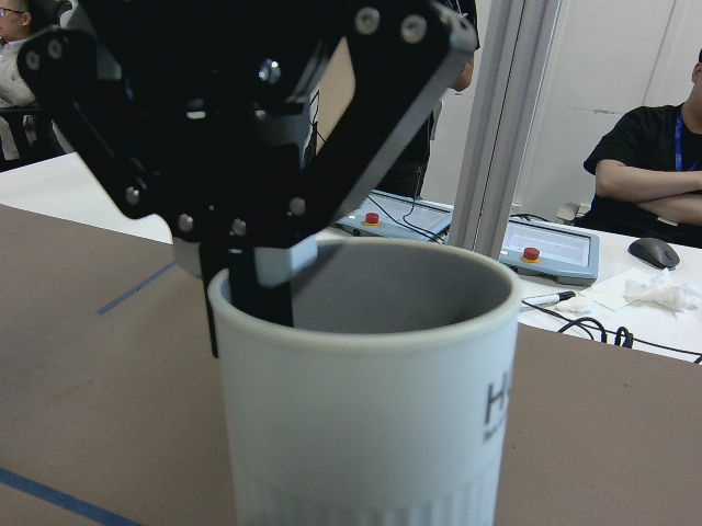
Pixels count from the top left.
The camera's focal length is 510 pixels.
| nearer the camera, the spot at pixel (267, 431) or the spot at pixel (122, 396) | The spot at pixel (267, 431). |
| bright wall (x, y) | (598, 77) |
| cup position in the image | (362, 407) |
